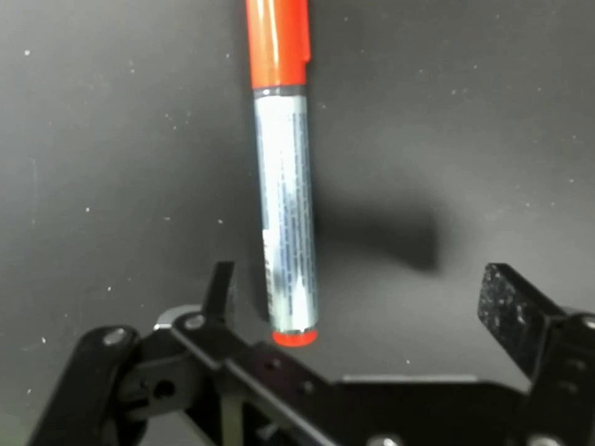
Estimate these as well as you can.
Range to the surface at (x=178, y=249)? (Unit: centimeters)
17.5 centimetres.
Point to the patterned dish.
No patterned dish in view.
